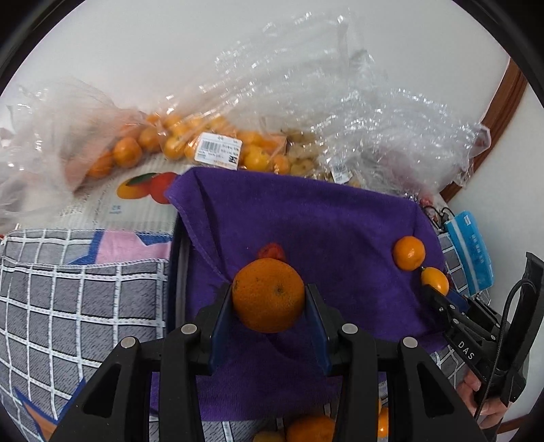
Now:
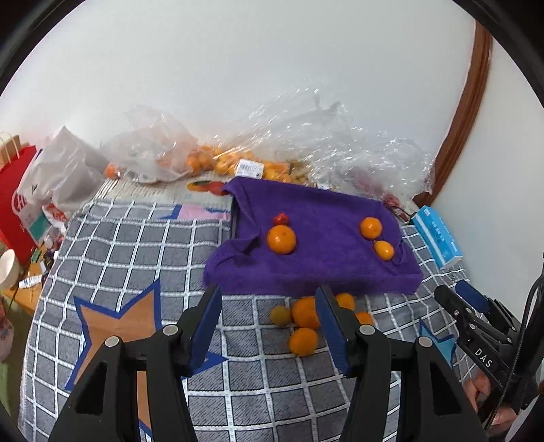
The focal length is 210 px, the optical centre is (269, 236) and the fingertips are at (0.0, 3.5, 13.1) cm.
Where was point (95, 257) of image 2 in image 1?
[17, 331]
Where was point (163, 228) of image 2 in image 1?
[78, 281]
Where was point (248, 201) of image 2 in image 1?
[209, 217]
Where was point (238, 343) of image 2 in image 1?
out of view
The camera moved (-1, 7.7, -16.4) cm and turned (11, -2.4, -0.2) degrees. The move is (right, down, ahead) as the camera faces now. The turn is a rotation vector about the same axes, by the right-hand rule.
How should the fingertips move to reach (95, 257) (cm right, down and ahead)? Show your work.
Same point in image 1: (17, 331)
Lens distortion: too large to triangulate
Estimated depth ≈ 21.9 cm
Right of the camera ≈ -24.4 cm
Down from the camera ≈ 3.0 cm
Offset = (right, down, depth) − fingertips = (-24.4, 3.0, 21.9) − (0.0, 3.5, 13.1) = (-24.4, -0.5, 8.8) cm
Between the fingers? no
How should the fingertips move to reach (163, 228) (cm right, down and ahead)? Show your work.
Same point in image 1: (78, 281)
Lens distortion: too large to triangulate
Estimated depth ≈ 28.6 cm
Right of the camera ≈ -15.8 cm
Down from the camera ≈ -1.2 cm
Offset = (right, down, depth) − fingertips = (-15.8, -1.2, 28.6) − (0.0, 3.5, 13.1) = (-15.8, -4.7, 15.5) cm
Between the fingers? no
